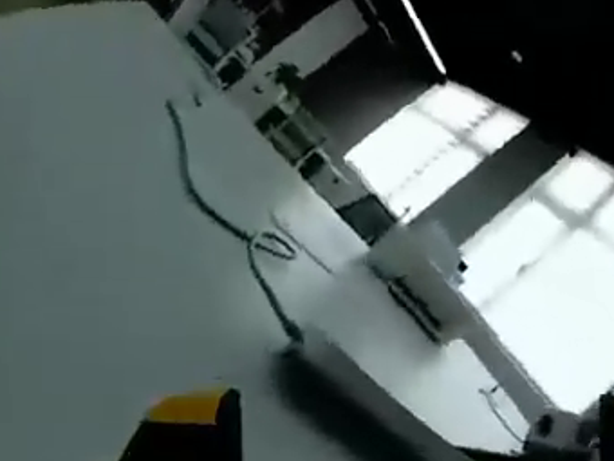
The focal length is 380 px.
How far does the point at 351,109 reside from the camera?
5.463m

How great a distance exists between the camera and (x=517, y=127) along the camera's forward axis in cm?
339.9

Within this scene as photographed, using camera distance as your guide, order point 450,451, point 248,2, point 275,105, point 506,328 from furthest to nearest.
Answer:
1. point 248,2
2. point 275,105
3. point 506,328
4. point 450,451

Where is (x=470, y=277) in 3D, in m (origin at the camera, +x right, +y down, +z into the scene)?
(1.308, 0.391, 2.859)

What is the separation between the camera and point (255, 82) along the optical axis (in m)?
2.961

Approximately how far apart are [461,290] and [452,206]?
2.846 feet

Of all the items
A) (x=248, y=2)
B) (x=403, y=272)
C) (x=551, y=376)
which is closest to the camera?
(x=403, y=272)

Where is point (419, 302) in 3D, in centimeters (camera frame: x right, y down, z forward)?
(35.7, 23.5, 117.1)

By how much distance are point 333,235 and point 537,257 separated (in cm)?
234.4

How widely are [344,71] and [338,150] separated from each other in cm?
206.3

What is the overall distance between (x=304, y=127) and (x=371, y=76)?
3045 millimetres

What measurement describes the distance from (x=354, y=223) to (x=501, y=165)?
157.6cm

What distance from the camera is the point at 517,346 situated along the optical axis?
7.637 feet

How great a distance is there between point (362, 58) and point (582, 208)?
469.1 centimetres

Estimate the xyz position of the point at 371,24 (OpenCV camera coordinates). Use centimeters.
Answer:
(87.5, -336.1, 552.9)

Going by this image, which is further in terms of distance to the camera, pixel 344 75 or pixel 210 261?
pixel 344 75

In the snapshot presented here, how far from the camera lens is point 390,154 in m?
4.367

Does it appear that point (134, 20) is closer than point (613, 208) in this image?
Yes

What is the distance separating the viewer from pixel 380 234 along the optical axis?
2870 mm

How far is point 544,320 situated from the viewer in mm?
2283

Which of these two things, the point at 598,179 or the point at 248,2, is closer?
the point at 598,179

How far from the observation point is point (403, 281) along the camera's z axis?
46.10 inches

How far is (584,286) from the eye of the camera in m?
2.192
